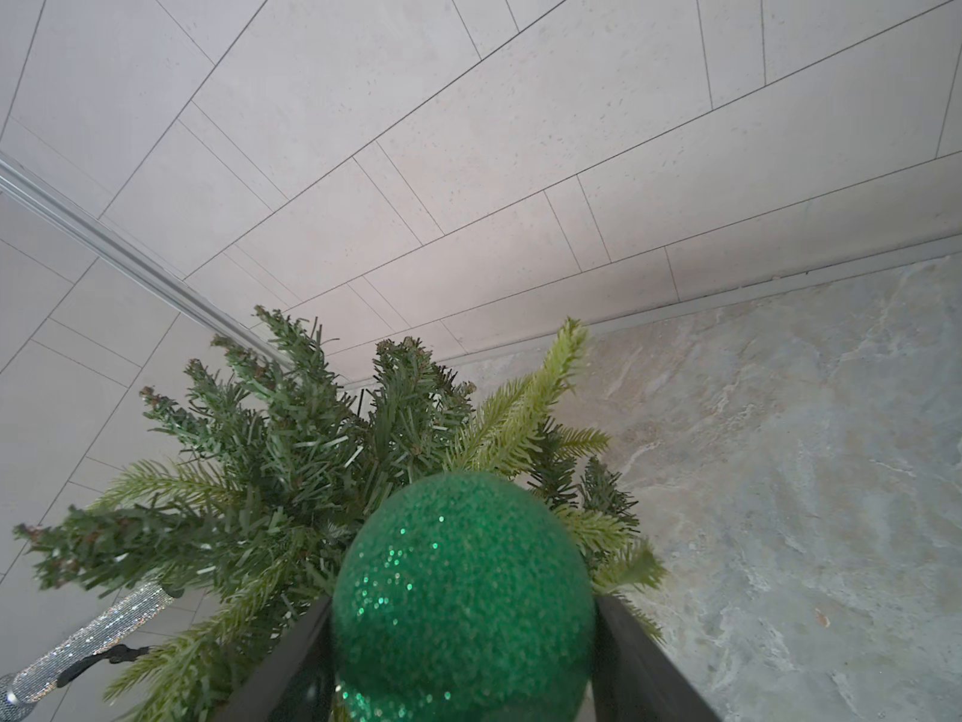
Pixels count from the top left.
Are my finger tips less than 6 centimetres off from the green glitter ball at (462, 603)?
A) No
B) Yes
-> B
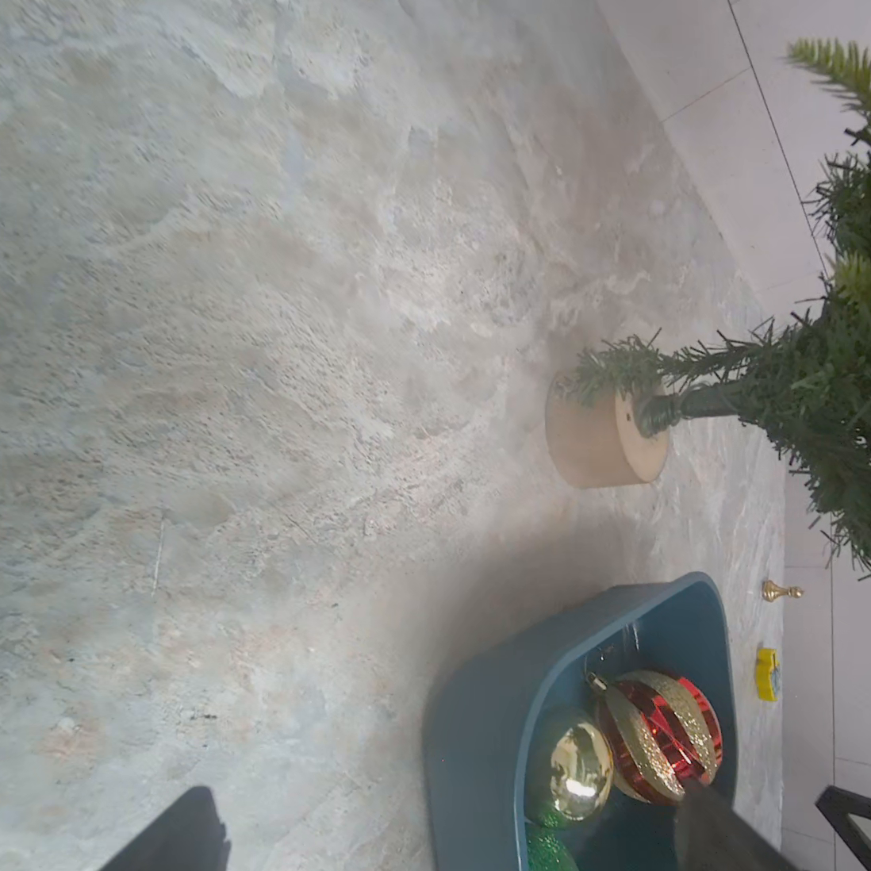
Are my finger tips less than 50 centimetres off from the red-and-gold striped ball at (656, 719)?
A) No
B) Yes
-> B
